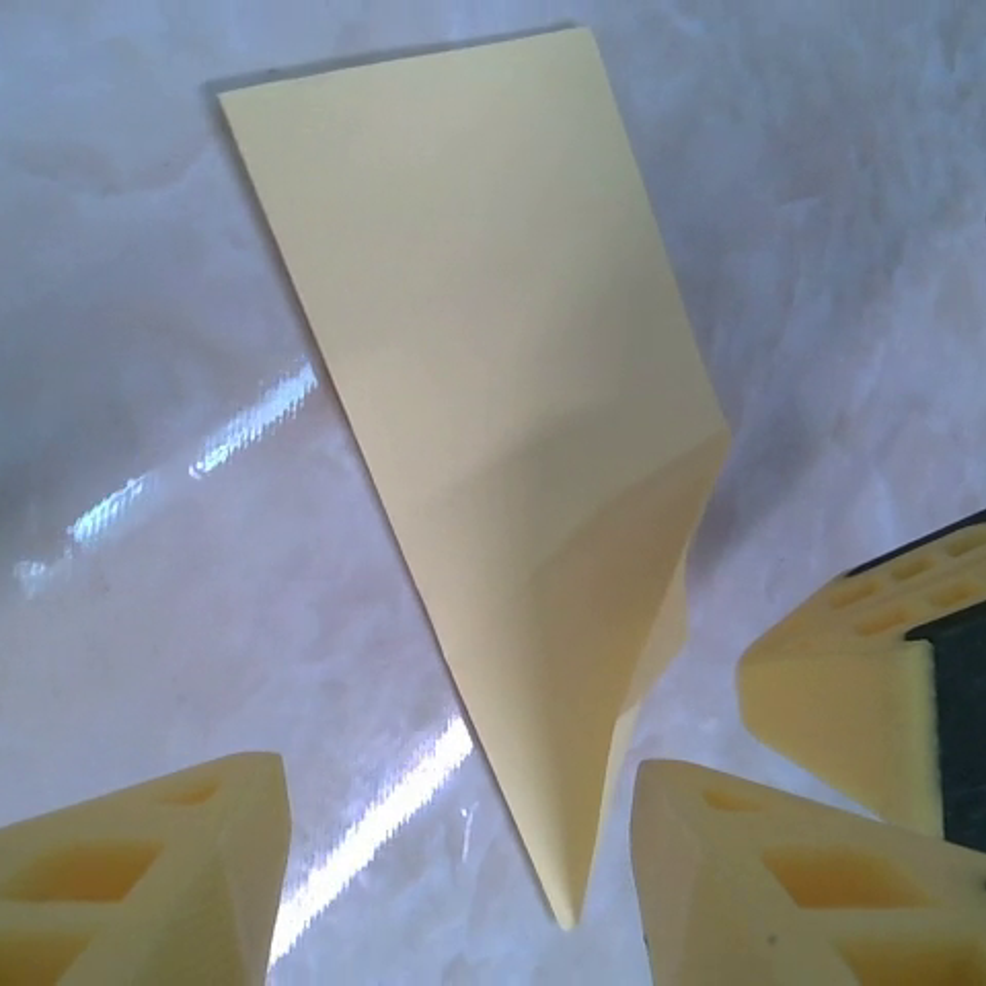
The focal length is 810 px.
To face the paper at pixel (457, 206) head-on, the hand should translate 0.001 meters to the left and 0.052 meters up.
Ignoring sideways offset, the paper is ahead of the fingertips along the gripper's pointing direction by 0.115 meters.
